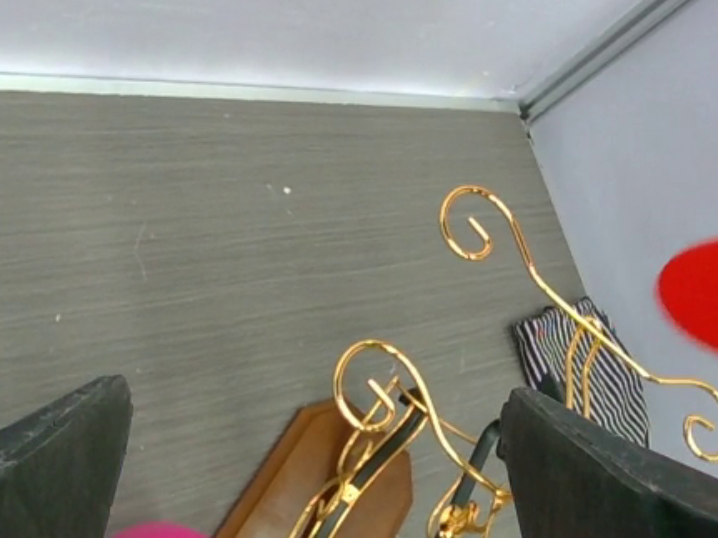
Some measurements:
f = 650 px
Give the 3D distance separating the rack located at (462, 483) and the striped cloth located at (620, 400).
[A] 474 millimetres
[B] 224 millimetres
[C] 106 millimetres
[A] 474 millimetres
Give the 3D distance separating pixel (267, 250) and pixel (99, 397).
[A] 1153 millimetres
[B] 766 millimetres
[C] 1736 millimetres
[D] 509 millimetres
[D] 509 millimetres
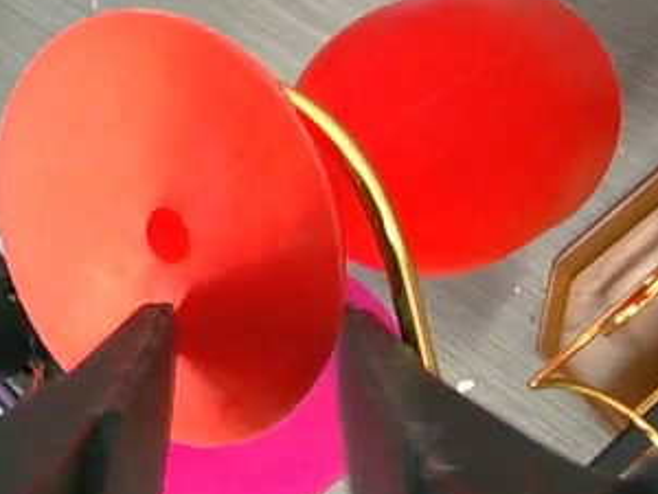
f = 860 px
Give the 3D distance separating pixel (141, 117) and pixel (128, 47).
12 millimetres
Give the 3D distance separating pixel (634, 1) and pixel (553, 435).
[A] 196 millimetres
[B] 321 millimetres
[C] 120 millimetres
[A] 196 millimetres
